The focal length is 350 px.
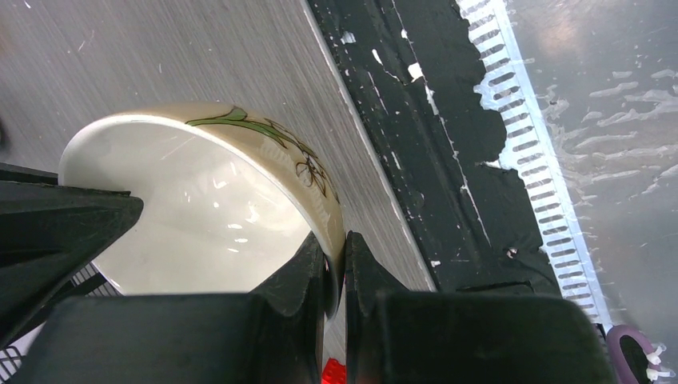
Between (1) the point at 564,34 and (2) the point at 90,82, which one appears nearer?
(1) the point at 564,34

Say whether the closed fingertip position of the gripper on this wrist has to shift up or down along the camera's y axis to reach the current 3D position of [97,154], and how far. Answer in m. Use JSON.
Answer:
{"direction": "up", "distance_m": 0.033}

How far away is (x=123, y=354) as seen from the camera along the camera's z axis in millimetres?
30

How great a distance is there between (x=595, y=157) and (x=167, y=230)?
292 millimetres

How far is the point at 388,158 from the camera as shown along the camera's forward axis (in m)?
0.313

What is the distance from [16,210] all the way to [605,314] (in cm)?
39.3

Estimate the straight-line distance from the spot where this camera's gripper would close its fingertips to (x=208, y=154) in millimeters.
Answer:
71

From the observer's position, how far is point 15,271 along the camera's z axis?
0.114 meters

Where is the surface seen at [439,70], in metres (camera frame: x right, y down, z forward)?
(0.079, -0.097, 0.269)

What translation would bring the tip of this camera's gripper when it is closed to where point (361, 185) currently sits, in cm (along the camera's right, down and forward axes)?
(2.5, -2.7, 18.4)

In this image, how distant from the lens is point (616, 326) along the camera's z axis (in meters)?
0.294

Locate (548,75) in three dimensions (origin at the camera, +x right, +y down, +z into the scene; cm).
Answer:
(15.1, -8.5, 24.6)

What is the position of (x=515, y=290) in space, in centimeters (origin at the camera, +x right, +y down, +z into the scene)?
(15.9, 8.7, 30.8)

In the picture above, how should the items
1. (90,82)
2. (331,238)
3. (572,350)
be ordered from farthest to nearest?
(90,82) > (331,238) > (572,350)

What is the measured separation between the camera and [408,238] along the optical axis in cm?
33.6

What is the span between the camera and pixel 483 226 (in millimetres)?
304

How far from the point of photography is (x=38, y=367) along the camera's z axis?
0.101 feet

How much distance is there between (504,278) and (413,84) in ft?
0.625

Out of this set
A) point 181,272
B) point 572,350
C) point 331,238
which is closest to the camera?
point 572,350

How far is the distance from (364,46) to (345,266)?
0.237 meters

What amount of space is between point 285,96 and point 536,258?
0.268 metres

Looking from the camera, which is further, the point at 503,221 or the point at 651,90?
the point at 503,221

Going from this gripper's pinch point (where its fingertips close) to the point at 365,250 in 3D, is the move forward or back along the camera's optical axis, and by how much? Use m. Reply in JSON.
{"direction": "back", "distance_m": 0.036}

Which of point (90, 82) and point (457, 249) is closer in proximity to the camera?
point (457, 249)

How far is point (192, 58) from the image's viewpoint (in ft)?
1.142

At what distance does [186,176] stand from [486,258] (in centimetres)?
26.3

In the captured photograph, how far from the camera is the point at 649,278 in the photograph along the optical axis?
27.1 centimetres
